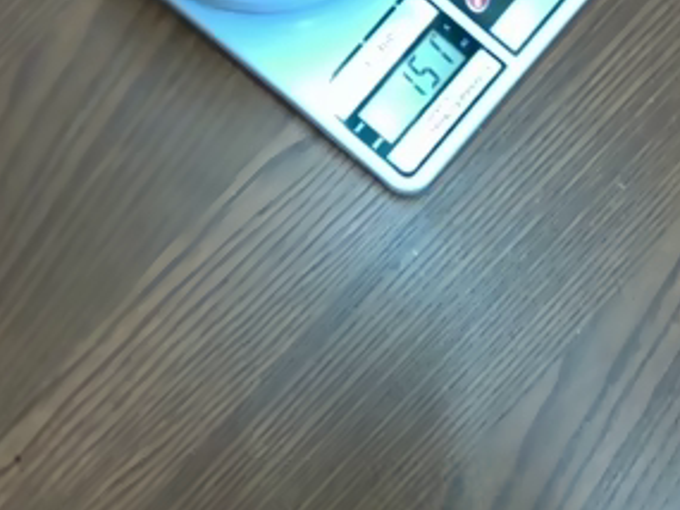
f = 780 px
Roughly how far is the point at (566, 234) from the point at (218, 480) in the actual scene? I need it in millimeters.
roughly 189 millimetres
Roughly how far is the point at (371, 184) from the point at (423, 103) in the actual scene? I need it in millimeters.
roughly 43 millimetres
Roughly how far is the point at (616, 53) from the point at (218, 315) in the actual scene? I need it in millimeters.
roughly 218 millimetres
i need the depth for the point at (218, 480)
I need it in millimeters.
roughly 341 millimetres
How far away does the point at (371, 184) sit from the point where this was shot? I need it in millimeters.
roughly 355 millimetres
